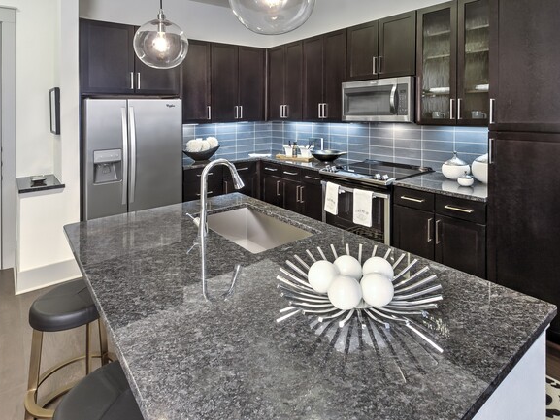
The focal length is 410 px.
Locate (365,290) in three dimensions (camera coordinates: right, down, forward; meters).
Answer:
(0.25, 0.24, 1.20)

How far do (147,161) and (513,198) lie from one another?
3252 millimetres

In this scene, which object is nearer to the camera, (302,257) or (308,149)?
(302,257)

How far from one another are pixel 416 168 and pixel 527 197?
1.57 m

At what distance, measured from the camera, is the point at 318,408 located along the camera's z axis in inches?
32.7

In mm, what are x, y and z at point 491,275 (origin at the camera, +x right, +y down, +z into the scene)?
(1508, 471, 2869)

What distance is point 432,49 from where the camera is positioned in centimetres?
351

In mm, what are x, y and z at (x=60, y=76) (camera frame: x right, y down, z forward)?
(-1953, -1193, 3636)

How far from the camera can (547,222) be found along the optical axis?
8.22 feet

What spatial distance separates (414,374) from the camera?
933 mm

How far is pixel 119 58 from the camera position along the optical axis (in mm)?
4019

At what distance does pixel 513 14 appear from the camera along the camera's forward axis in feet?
8.33

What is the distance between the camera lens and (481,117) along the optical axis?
318 cm

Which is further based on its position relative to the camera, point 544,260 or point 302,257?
point 544,260

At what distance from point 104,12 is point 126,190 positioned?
77.8 inches

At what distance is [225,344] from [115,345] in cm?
30

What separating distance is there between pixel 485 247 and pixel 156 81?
350cm

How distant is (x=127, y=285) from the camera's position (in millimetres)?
1479

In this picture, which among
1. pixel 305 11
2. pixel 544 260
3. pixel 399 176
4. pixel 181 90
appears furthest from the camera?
pixel 181 90

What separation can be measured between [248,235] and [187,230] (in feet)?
2.17

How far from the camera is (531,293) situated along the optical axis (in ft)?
8.59

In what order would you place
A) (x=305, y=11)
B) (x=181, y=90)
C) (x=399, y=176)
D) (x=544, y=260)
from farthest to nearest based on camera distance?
(x=181, y=90)
(x=399, y=176)
(x=544, y=260)
(x=305, y=11)

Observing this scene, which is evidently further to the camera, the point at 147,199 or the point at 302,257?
the point at 147,199
